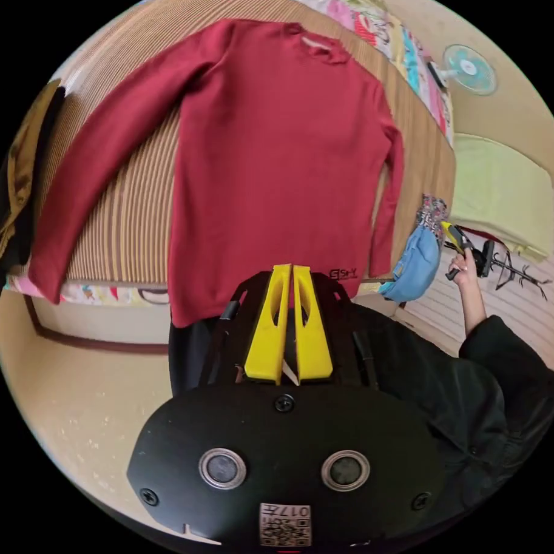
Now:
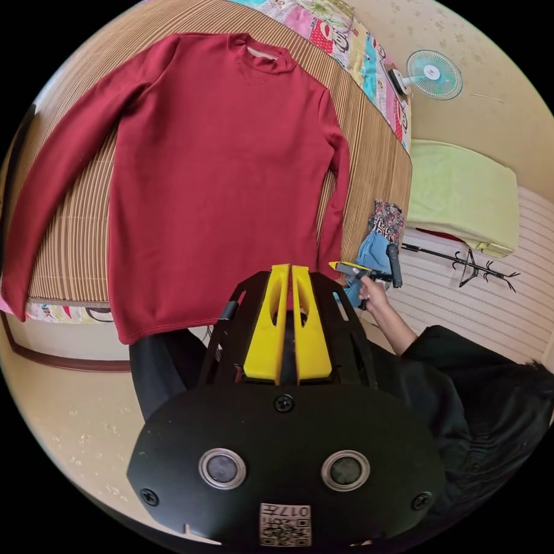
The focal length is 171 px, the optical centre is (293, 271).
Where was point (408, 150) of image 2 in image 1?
[451, 144]
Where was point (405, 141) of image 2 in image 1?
[448, 135]
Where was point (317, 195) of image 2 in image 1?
[374, 186]
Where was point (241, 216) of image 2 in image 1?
[307, 202]
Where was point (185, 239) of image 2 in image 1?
[252, 221]
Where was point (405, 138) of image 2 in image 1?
[448, 132]
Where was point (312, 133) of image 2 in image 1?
[369, 124]
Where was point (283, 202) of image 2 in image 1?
[344, 191]
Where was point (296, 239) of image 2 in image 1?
[354, 229]
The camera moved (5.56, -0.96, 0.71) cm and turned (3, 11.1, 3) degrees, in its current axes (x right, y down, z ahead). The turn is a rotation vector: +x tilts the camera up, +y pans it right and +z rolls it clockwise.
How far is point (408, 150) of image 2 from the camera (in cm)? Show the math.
In image 1: (451, 144)
Lens distortion: too large to triangulate
Depth by eye ≈ 73.5 cm
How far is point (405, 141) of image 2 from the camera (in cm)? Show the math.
In image 1: (448, 135)
Lens distortion: too large to triangulate
Depth by eye ≈ 69.6 cm
